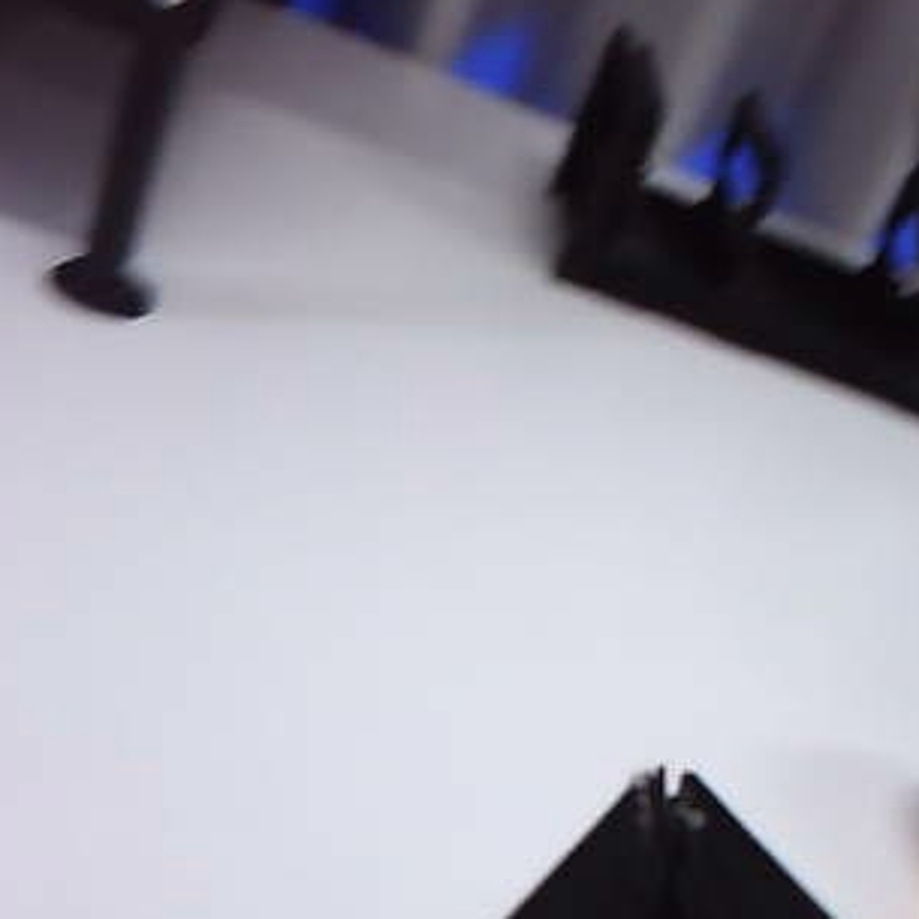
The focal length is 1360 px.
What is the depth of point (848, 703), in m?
0.393
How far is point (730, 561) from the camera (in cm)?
43.0
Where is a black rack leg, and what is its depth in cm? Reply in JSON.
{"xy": [91, 278], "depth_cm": 38.9}
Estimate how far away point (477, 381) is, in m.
0.456
